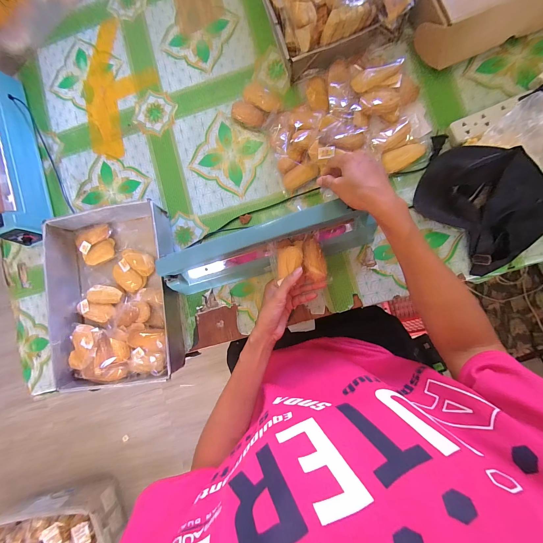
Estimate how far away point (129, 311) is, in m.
0.494
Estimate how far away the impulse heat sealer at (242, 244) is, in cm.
46.2
